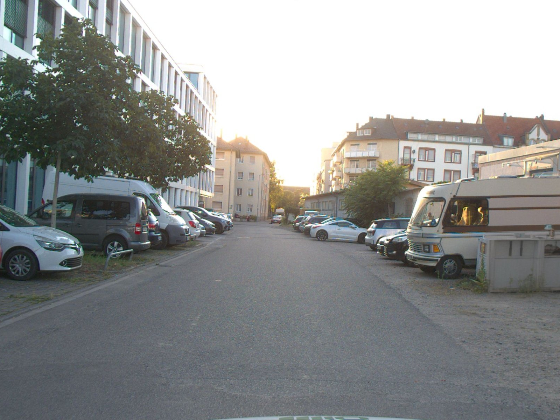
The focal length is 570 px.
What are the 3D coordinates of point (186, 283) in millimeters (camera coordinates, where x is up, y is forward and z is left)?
(-1510, 12211, 2009)

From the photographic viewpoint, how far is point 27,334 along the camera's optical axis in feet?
23.2

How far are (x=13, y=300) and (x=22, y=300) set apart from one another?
170 mm

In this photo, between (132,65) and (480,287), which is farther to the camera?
(132,65)

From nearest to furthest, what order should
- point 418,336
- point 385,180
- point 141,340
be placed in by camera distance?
point 141,340, point 418,336, point 385,180

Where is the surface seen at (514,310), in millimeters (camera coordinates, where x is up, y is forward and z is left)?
(-1719, 10082, -4225)

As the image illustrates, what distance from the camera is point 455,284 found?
13532 mm

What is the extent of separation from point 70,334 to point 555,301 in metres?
9.07

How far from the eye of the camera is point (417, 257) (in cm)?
1497

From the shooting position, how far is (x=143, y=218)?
16.8 meters

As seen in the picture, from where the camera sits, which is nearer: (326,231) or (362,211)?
(326,231)

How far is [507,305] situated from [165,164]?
15461 millimetres

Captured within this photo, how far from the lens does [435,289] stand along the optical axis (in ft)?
41.0

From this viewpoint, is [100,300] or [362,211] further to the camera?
[362,211]

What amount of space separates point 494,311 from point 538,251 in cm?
297

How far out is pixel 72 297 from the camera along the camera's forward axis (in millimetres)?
9826

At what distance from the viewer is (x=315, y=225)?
3556 centimetres

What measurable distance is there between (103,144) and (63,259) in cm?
277

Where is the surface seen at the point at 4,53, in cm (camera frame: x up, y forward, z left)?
(340, 1305, 628)

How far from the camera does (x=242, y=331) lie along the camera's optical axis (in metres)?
7.56

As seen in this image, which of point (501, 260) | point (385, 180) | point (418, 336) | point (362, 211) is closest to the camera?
point (418, 336)

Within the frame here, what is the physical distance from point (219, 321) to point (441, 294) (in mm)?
5525

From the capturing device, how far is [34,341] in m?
6.80
